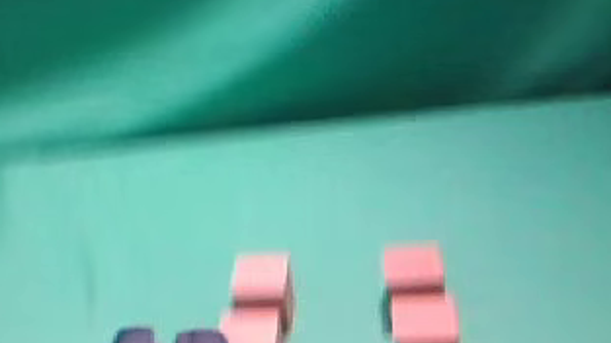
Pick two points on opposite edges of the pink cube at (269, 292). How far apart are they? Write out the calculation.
Real size ≈ 3.4 cm
Endpoints: (231, 292), (293, 292)
Size in the image = 293 - 231 = 62 px
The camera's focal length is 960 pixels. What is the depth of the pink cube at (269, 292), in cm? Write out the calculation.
Distance = focal length * real size / size in the image = 960 * 3.4 / 62 = 52.6 cm
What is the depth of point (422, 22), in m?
0.71
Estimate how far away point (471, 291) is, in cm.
51.7
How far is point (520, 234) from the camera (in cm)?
55.2
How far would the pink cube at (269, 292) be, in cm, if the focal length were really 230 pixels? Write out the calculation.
Distance = focal length * real size / size in the image = 230 * 3.4 / 62 = 12.6 cm
